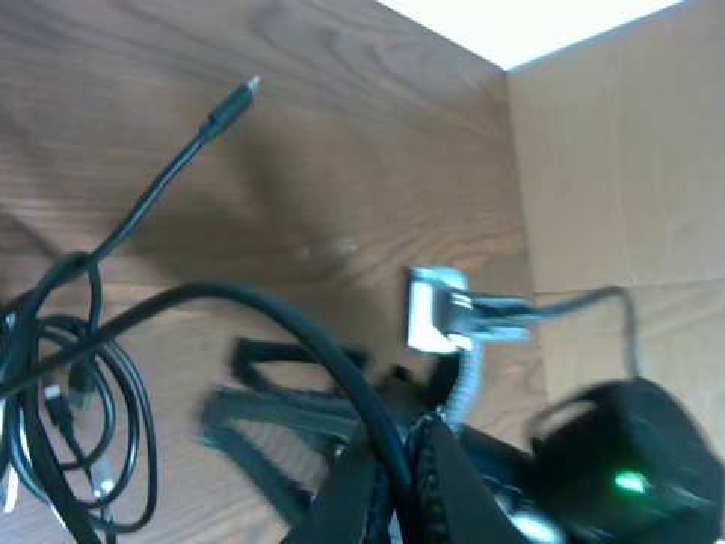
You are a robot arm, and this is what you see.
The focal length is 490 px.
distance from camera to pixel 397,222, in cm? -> The camera is 60.1cm from pixel 397,222.
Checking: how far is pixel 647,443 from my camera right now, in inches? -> Approximately 7.7in.
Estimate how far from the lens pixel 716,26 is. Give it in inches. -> The depth is 24.9in.
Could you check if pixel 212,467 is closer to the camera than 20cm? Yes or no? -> no
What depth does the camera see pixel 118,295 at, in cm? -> Depth: 35.2cm.
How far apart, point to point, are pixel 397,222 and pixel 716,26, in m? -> It's about 0.523m.
